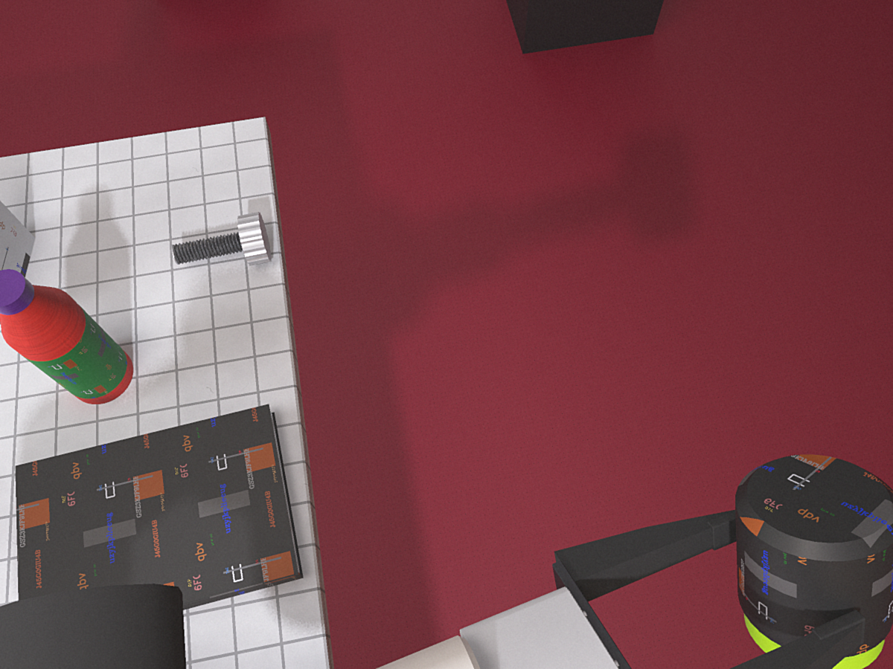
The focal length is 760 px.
1. Say which is more distant from the camera: the book at (161, 513) or the bolt at (216, 247).
the bolt
2. Estimate the distance from the camera to the point at (324, 540).
1354 mm
3. Okay, the bottle at (62, 340) versus the jar at (814, 551): which one's closer to the camera?
the jar
4. In three-dimensional space, how far apart are the bottle at (62, 340) and the jar at (814, 551)?
520 mm
